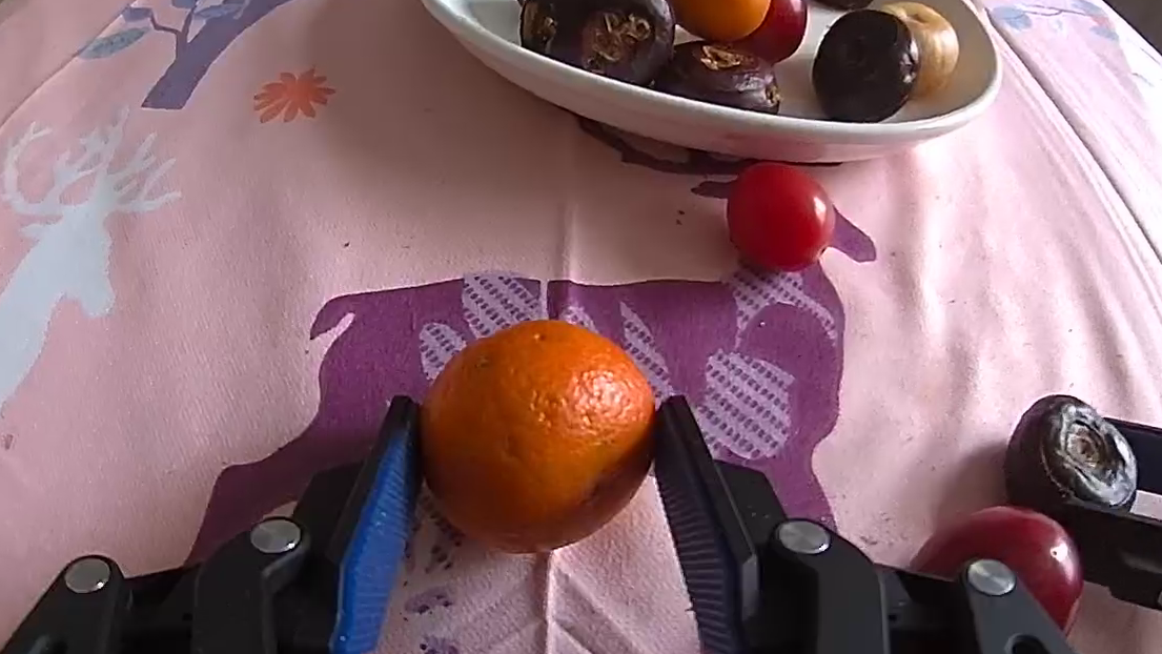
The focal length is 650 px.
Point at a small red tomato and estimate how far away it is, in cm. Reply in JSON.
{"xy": [782, 216], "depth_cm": 16.1}
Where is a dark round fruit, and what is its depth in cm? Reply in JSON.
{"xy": [870, 55], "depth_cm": 19.3}
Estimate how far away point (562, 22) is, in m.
0.183
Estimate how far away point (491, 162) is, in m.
0.204
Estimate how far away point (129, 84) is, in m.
0.240
